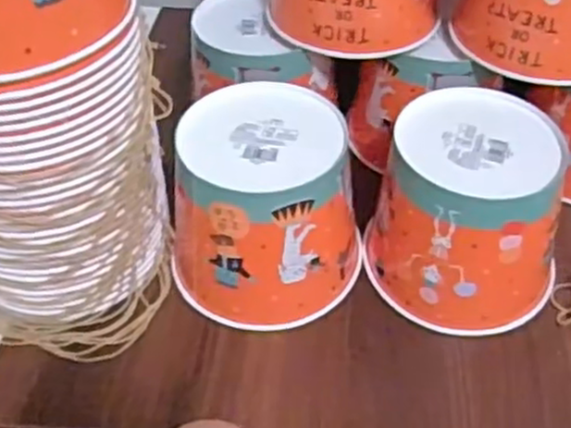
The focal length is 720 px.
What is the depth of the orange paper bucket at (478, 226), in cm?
58.7
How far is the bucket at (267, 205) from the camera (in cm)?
58.8
